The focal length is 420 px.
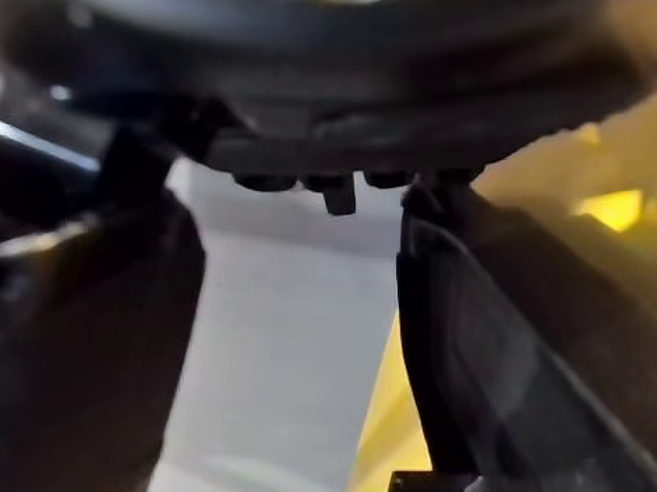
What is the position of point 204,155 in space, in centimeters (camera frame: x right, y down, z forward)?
(-2.1, -1.5, 7.1)

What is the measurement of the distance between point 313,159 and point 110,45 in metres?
0.034

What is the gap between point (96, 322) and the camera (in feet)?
0.208

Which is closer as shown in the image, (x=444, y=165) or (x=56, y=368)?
(x=56, y=368)

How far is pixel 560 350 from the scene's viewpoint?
63 millimetres

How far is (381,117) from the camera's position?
0.065 meters

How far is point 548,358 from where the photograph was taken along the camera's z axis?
64 millimetres

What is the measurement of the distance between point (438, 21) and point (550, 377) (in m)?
0.052

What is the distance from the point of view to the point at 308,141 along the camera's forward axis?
70 millimetres

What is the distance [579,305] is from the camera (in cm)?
7.0

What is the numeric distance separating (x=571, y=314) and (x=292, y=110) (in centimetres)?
5.4

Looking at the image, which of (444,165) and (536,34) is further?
(444,165)

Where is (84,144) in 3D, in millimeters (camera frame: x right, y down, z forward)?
(-35, -14, 60)

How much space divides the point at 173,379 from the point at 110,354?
0.029 metres

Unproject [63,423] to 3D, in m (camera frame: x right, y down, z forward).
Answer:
(-0.039, 0.026, 0.060)

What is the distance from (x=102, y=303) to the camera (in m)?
0.064

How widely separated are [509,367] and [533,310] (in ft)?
0.040

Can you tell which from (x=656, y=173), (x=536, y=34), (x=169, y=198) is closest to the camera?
(x=536, y=34)

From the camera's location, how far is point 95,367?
2.56 inches

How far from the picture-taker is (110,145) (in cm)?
6.1

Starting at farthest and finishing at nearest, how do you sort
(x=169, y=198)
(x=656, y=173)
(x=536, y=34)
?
(x=656, y=173), (x=169, y=198), (x=536, y=34)
